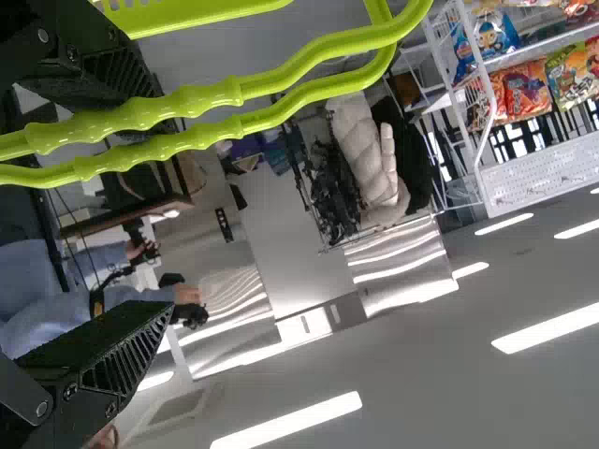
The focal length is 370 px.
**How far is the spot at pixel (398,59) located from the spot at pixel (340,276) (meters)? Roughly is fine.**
Just about 2.8 meters.

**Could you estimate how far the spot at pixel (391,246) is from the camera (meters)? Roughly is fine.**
It's roughly 3.8 meters from the lens.

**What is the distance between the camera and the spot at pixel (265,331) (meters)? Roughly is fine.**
3.9 meters.

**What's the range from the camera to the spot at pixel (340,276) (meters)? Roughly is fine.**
Depth: 5.1 meters.

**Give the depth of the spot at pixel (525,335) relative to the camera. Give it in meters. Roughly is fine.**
Roughly 2.9 meters.

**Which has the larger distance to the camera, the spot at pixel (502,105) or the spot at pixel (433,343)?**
Farther: the spot at pixel (433,343)

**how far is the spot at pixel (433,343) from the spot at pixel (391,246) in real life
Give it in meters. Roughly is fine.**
It comes to 1.0 meters.

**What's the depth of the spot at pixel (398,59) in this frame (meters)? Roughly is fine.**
The spot at pixel (398,59) sits about 3.4 meters away.

